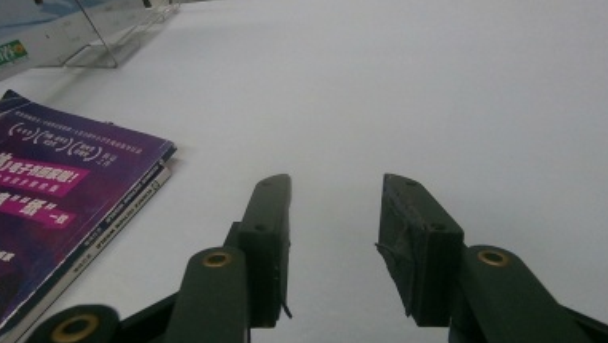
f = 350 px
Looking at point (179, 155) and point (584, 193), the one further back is point (179, 155).
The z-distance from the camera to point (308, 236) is 18.0 centimetres.
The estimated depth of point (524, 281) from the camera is 6.0 centimetres.
